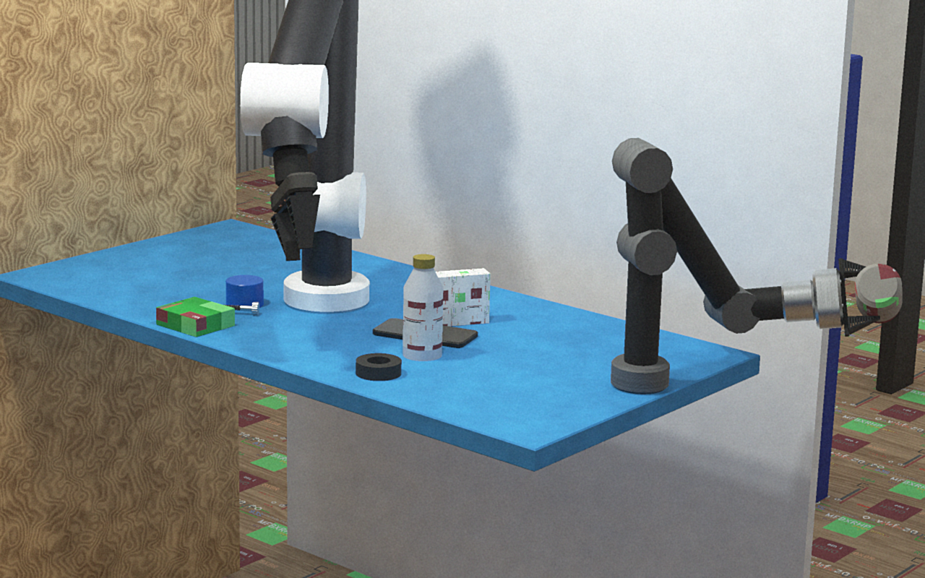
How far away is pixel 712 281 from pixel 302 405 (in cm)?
117.7

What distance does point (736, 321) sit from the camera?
8.873 feet

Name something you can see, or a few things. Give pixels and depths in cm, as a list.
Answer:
- jar (879, 292): 264.6 cm

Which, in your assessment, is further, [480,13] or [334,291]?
[480,13]

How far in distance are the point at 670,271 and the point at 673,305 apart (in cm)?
5.4

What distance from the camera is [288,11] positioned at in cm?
274.8

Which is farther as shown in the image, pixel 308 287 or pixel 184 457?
pixel 184 457

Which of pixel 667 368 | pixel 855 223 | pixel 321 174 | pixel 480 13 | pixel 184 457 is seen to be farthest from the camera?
pixel 855 223

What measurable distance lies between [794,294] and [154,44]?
116.0 cm

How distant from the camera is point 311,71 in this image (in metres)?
2.643

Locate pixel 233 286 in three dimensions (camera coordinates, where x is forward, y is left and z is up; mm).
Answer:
(2904, 338, 4)

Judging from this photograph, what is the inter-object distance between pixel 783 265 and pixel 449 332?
19.91 inches

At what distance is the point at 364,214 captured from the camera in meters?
2.951

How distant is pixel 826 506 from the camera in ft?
13.037

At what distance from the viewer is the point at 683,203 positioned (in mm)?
2578

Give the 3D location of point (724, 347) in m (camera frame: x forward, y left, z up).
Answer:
(2.792, -0.371, -0.082)

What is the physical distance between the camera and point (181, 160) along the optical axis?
3.307 meters

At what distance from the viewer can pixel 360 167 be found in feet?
11.186
